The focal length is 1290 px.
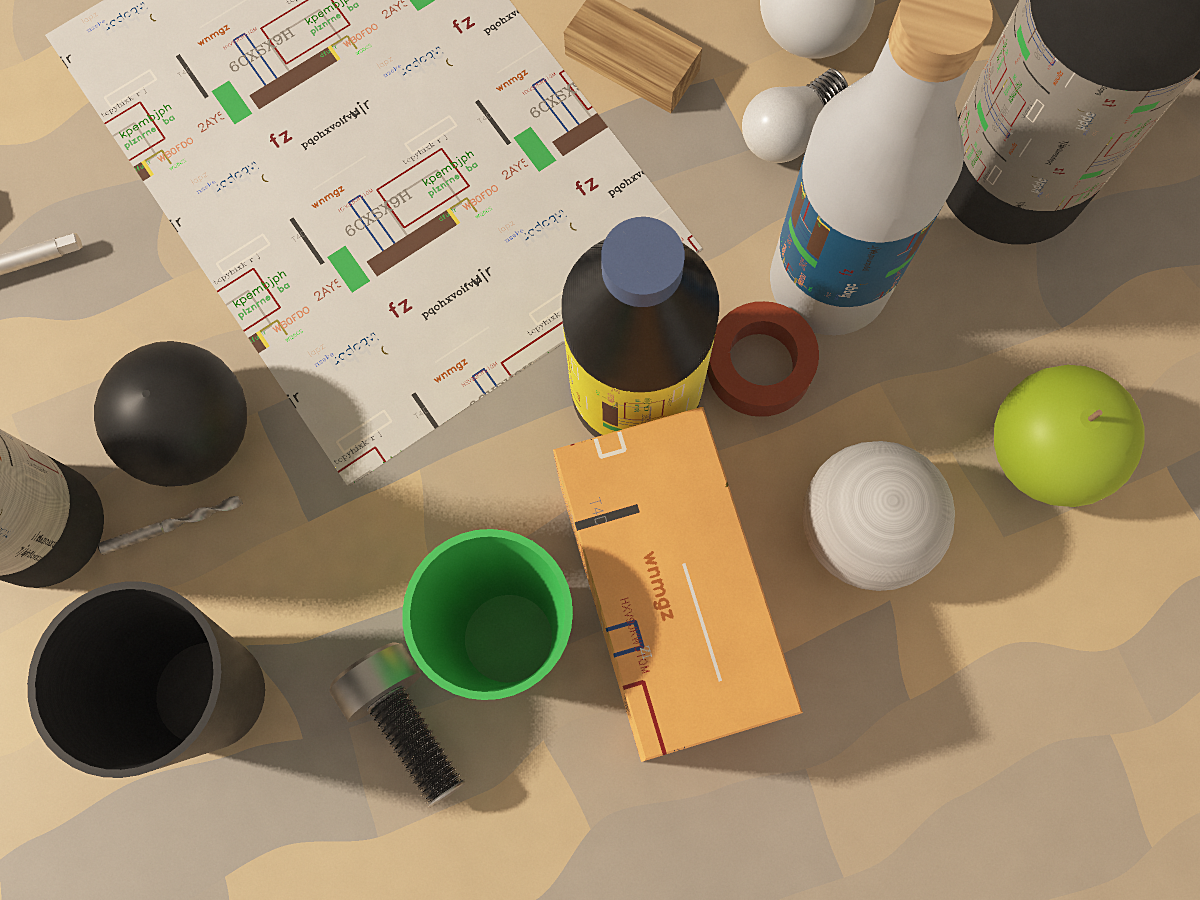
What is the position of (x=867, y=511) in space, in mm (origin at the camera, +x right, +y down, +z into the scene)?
(113, 26, 546)

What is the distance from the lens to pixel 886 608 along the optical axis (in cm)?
60.0

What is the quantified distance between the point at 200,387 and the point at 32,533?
0.093 m

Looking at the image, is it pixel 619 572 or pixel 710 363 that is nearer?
pixel 619 572

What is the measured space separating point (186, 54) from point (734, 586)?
0.404m

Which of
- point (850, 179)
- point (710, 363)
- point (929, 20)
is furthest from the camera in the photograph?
point (710, 363)

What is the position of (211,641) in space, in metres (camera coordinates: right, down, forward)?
(-0.149, 0.073, 0.495)

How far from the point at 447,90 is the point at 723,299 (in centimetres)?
18.1

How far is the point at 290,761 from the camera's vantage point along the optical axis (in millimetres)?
587

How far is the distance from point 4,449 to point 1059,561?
466 millimetres

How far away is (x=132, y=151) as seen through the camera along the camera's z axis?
661 millimetres

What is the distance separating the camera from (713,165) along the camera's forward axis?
0.655 meters

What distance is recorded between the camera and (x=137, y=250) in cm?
64.8

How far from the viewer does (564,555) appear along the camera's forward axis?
1.995 feet

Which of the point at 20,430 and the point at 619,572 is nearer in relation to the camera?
the point at 619,572

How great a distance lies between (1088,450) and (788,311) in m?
0.150

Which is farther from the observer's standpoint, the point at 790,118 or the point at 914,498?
the point at 790,118

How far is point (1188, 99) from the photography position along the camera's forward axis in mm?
661

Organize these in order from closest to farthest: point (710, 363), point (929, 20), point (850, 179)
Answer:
point (929, 20) → point (850, 179) → point (710, 363)

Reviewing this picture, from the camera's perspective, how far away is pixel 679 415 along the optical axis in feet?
1.790

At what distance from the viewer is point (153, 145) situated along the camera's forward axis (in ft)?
2.170

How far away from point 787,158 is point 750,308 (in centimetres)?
8.1

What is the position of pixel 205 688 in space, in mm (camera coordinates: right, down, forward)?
(-181, 109, 591)
